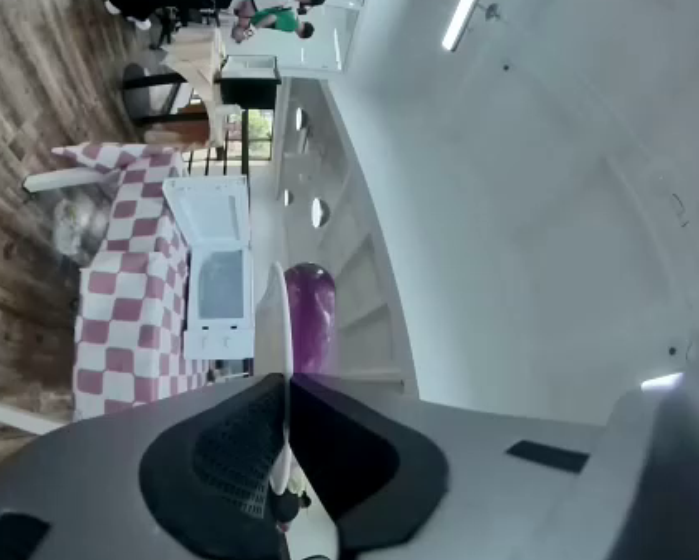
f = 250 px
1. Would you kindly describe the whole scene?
The photo is a sideways, wide-angle view of an indoor room with a wood-look floor and a pale ceiling with lights. A gripper with dark fingers is in the foreground near a shiny purple object and a white dish-like item, beside a table with a checkered cloth and a white appliance with its door or lid open. A few people can be seen in the background.
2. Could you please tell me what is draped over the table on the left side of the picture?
A checkered tablecloth
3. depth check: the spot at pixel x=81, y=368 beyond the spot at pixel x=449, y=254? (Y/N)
N
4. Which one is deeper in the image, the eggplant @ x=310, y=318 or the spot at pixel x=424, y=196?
the spot at pixel x=424, y=196
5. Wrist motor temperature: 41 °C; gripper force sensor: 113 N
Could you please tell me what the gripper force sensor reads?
113 N
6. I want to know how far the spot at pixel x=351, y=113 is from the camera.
2.97m
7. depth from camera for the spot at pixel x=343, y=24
2.46m
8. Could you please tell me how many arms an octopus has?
Eight
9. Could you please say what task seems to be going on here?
Moving a white dish holding a purple object
